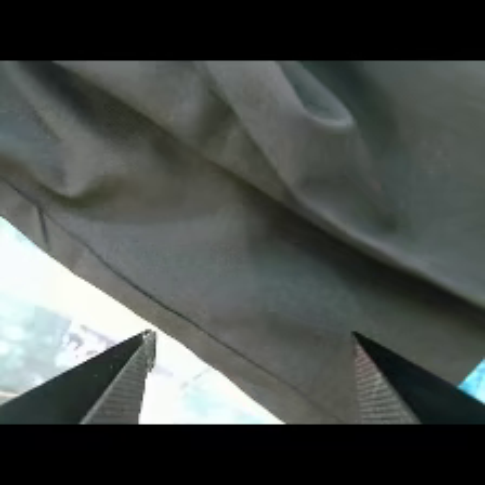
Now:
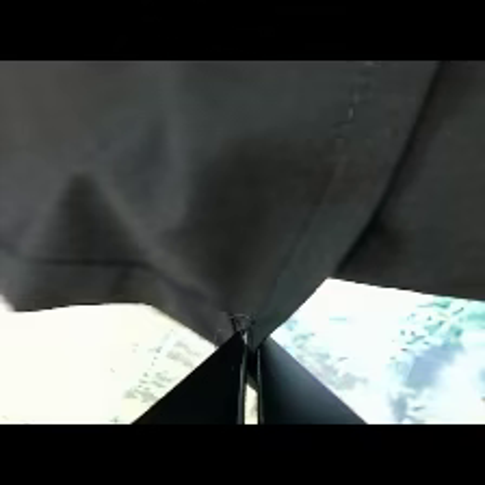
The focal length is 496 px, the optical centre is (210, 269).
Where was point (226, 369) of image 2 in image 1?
on the gripper
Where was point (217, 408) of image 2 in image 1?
on the gripper
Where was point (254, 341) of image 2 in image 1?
on the gripper
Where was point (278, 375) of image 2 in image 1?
on the gripper
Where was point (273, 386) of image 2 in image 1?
on the gripper
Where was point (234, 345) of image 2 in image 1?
on the gripper
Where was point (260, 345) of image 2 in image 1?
on the gripper
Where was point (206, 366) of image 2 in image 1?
on the gripper
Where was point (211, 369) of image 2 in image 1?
on the gripper
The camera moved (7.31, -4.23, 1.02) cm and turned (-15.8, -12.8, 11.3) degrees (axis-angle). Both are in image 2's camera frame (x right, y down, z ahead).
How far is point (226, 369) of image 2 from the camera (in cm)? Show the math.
Same point in image 1: it moves with the camera, so can't triangulate
Depth by eye ≈ 13.1 cm
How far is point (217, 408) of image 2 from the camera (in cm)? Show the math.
Same point in image 1: it moves with the camera, so can't triangulate
Depth by eye ≈ 11.0 cm
